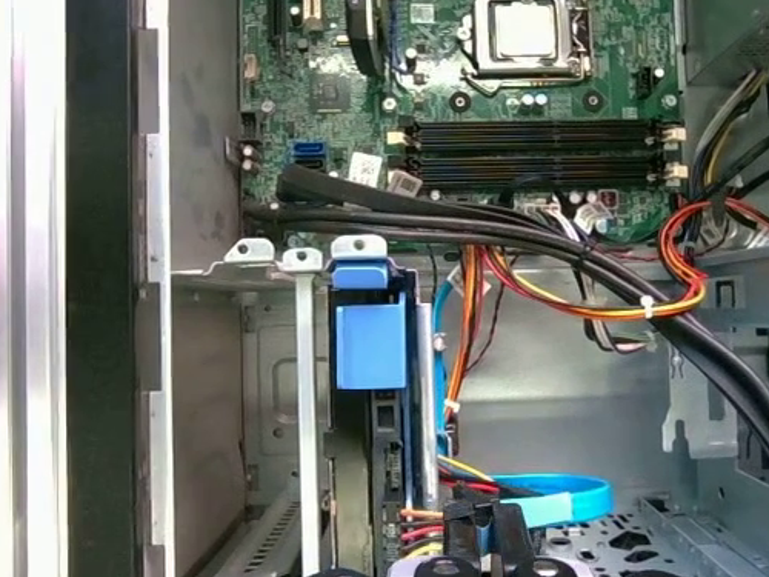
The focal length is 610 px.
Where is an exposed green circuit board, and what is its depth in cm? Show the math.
Location: (305, 93)
Endpoints: (241, 58), (672, 31)
Size in pixels = √((672 - 241)² + (58 - 31)²) = 432 px
True size ≈ 24.2 cm
Depth = focal length · true size / size in pixels = 610 · 24.2 / 432 = 34.2 cm
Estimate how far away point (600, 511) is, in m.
0.176
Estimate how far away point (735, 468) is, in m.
0.294
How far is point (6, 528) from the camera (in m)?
0.335
